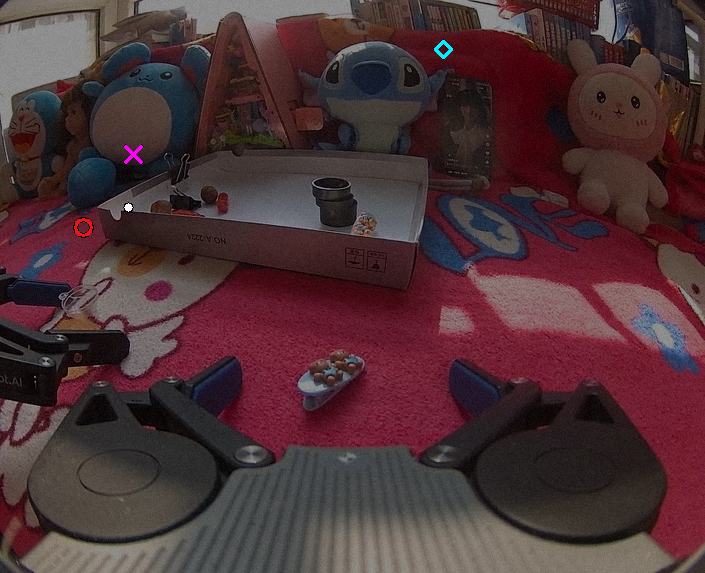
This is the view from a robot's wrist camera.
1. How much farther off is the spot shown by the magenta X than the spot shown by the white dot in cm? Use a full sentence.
The camera's distance to the spot shown by the magenta X is greater than its distance to the spot shown by the white dot by 11.3cm.
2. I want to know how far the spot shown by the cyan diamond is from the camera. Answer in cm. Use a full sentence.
In camera coordinates, the spot shown by the cyan diamond has a depth of 40.8cm.
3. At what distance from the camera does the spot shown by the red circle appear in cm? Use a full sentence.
Measured from the camera, the spot shown by the red circle is 29.8cm away.
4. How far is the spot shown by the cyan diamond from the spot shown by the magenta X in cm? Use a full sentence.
The straight-line distance between the spot shown by the cyan diamond and the spot shown by the magenta X is 51.0cm.
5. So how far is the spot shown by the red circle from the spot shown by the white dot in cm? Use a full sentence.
In the real scene, the spot shown by the red circle and the spot shown by the white dot are separated by 8.7cm, point to point.
